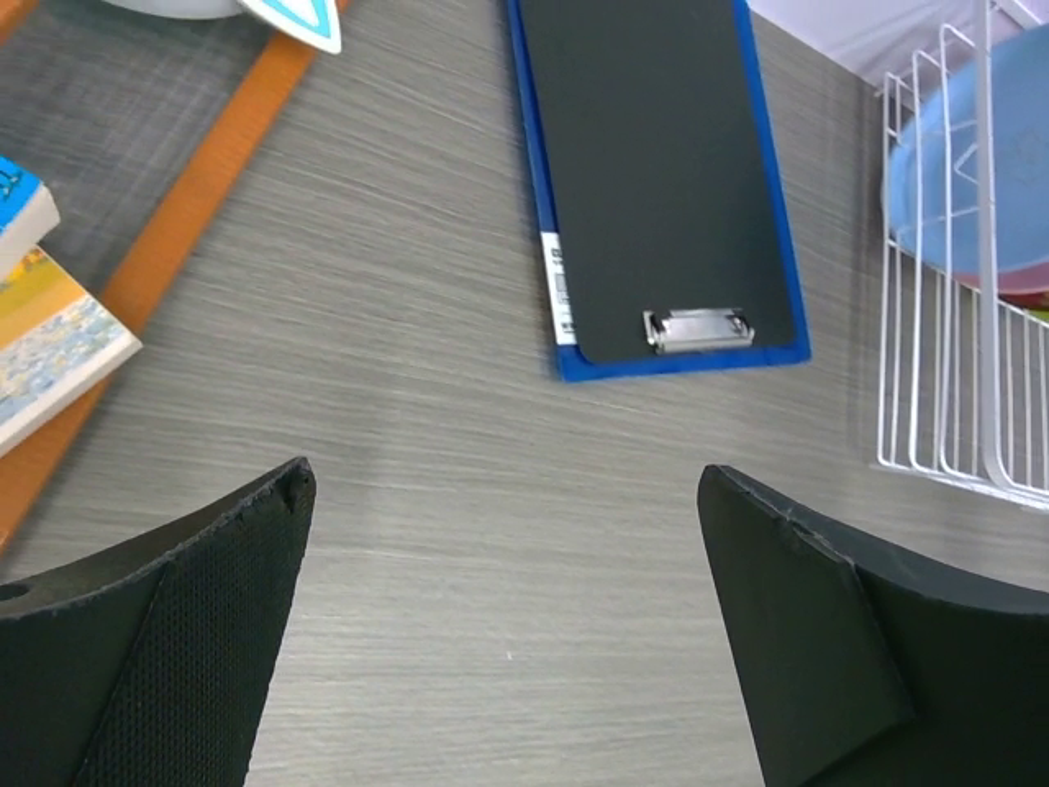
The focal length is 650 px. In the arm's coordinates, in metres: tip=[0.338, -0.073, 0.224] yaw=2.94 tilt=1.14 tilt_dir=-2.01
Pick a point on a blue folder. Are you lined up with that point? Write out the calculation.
Blue folder: at (577, 369)
Going straight down, the gripper lands at: (333, 505)
Gap right in the picture ~ 0.140 m
Gap up in the picture ~ 0.084 m
Picture right, in the arm's axes = (cos(yaw), sin(yaw)) = (cos(2.94), sin(2.94)) = (-0.980, 0.200)
Picture up, in the arm's axes = (-sin(yaw), cos(yaw)) = (-0.200, -0.980)
Move = gap right * picture right + gap up * picture up = 0.140 * (-0.980, 0.200) + 0.084 * (-0.200, -0.980) = (-0.154, -0.054) m
Goal = tip + move = (0.338, -0.073) + (-0.154, -0.054) = (0.184, -0.127) m
Distance to move = sqrt((-0.154)**2 + (-0.054)**2) = 0.163 m
Lined up (within 0.02 m)? 0.163 >= 0.02, so no
